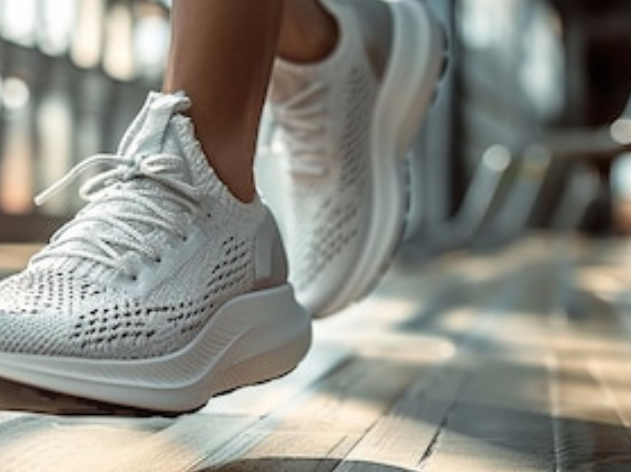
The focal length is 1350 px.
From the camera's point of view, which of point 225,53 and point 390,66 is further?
point 390,66

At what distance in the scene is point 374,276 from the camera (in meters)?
0.93

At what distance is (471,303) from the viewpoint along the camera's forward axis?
1995 mm

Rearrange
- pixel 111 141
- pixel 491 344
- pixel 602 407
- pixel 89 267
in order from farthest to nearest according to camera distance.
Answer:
pixel 111 141
pixel 491 344
pixel 602 407
pixel 89 267

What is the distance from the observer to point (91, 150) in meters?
5.78

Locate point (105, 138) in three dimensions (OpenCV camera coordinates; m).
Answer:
(-0.92, -0.42, 5.85)

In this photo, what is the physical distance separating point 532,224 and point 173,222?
19.3 ft

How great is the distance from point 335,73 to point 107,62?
195 inches

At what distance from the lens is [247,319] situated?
2.21 ft

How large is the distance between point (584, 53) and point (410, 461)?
1126cm

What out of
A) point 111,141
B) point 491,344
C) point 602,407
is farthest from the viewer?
point 111,141

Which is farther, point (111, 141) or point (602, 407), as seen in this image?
point (111, 141)

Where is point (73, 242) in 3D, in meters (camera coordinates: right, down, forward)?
(-0.11, 0.00, 0.63)

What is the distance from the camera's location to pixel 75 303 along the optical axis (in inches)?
23.6

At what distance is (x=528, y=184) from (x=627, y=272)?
2605 mm

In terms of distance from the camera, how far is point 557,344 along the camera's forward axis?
1327 mm

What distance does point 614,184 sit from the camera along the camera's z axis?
13.9 m

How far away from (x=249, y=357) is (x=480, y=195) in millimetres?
4595

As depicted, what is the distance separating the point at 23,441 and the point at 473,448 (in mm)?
218

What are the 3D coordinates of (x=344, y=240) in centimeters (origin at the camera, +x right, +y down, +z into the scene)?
(2, 0, 92)

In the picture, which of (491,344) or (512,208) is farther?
(512,208)

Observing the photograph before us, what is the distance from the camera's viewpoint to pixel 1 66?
5.14m

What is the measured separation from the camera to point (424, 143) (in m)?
5.25
